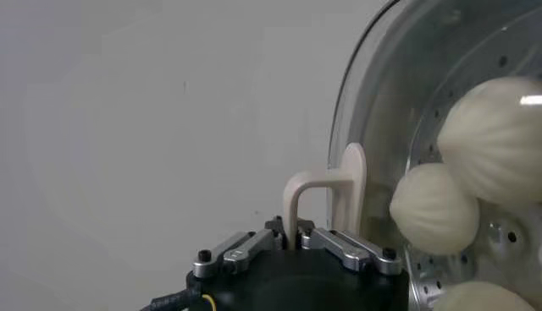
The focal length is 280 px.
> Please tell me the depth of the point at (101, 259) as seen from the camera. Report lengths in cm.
50.9 cm
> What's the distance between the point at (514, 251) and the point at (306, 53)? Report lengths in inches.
15.9 in
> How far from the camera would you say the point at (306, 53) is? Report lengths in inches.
19.1 in
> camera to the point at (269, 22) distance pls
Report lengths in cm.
47.5 cm
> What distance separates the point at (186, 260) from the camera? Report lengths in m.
0.521 m
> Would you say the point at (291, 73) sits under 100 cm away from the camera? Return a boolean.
True
